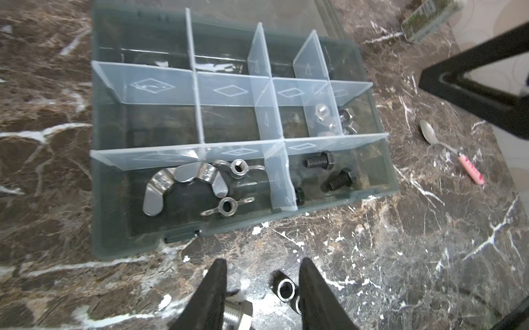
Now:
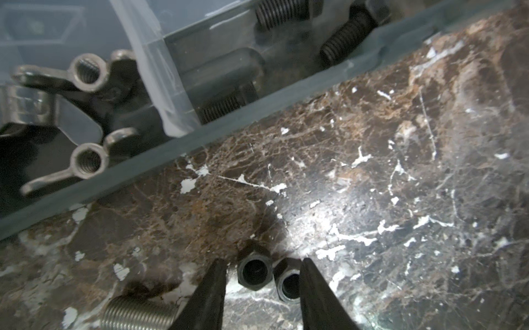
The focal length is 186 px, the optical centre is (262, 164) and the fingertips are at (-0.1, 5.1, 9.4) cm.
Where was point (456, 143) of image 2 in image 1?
[381, 241]
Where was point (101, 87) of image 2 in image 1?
[242, 175]
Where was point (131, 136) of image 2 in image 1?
[253, 201]
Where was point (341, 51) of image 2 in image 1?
[336, 186]
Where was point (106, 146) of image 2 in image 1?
[239, 202]
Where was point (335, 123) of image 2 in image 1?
[329, 216]
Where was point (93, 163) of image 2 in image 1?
[227, 207]
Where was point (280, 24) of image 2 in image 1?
[314, 167]
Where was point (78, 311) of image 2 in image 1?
[171, 299]
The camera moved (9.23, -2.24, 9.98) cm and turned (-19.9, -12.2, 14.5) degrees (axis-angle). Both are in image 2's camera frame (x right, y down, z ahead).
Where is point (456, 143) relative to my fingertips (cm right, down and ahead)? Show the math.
Same point in image 1: (381, 241)
Lens distortion: small
Without the rotation = (381, 241) rotated by (19.9, 12.2, -14.5) degrees = (447, 140)
Parallax in x = 447 - 456 = -9 px, too small to triangulate
Estimated depth ≈ 12.8 cm
Right of the camera = (x - centre x) · depth / focal length = (456 - 262) · 12.8 / 186 = 13.4 cm
Down from the camera = (y - centre y) · depth / focal length = (143 - 164) · 12.8 / 186 = -1.4 cm
From the fingertips = (right, down, depth) - fingertips = (13.4, -1.4, 12.8) - (-0.1, 5.1, 9.4) = (13.5, -6.5, 3.4) cm
Is that point where the fingertips would close? no
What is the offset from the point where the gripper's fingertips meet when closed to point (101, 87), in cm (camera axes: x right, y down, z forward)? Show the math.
Same point in image 1: (242, 175)
Lens distortion: small
Without the rotation = (242, 175) rotated by (19.9, 12.2, -14.5) degrees = (277, 109)
Parallax in x = 277 - 101 = 176 px
Pixels from centre = 277 - 262 = 15 px
Depth = (focal length · move right - pixels from centre · move ahead) / parallax = (186 · 9.23 - 15 · 9.98) / 176 = (1716.78 - 149.7) / 176 = 1567.08 / 176 = 8.9 cm
Right of the camera ≈ -7.7 cm
Down from the camera ≈ -3.5 cm
From the fingertips = (right, down, depth) - fingertips = (-7.7, -3.5, 8.9) - (-0.1, 5.1, 9.4) = (-7.6, -8.6, -0.5) cm
Is that point where the fingertips would close? no
